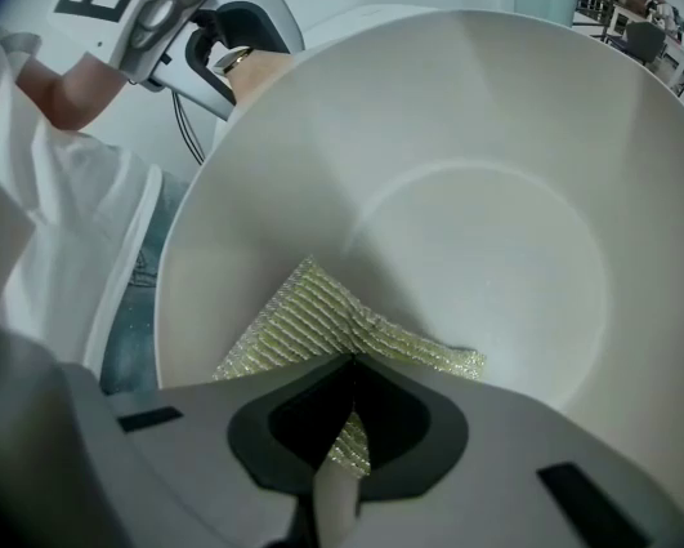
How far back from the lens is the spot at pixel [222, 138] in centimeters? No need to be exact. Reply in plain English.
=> Looking through the camera, the spot at pixel [222, 138] is about 9cm away.
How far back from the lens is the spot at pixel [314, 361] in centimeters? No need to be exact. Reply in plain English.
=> Looking through the camera, the spot at pixel [314, 361] is about 10cm away.
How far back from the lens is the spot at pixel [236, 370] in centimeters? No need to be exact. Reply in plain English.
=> Looking through the camera, the spot at pixel [236, 370] is about 12cm away.
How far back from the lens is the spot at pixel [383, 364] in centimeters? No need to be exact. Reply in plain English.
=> Looking through the camera, the spot at pixel [383, 364] is about 9cm away.
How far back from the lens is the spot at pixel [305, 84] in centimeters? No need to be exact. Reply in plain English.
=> Looking through the camera, the spot at pixel [305, 84] is about 9cm away.
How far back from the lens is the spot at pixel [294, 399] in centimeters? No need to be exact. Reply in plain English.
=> Looking through the camera, the spot at pixel [294, 399] is about 7cm away.
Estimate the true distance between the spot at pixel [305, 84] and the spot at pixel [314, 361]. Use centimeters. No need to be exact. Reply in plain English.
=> From the spot at pixel [305, 84] to the spot at pixel [314, 361] it is 17cm.
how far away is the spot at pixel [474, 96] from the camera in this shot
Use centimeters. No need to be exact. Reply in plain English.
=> In camera coordinates, the spot at pixel [474, 96] has a depth of 8cm.
